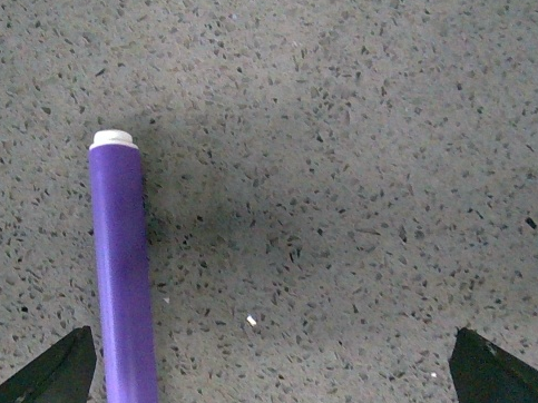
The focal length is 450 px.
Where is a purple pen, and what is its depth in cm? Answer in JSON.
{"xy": [114, 156], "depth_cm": 13.3}
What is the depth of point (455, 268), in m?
0.147
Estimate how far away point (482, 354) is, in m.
0.090
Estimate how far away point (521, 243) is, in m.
0.147
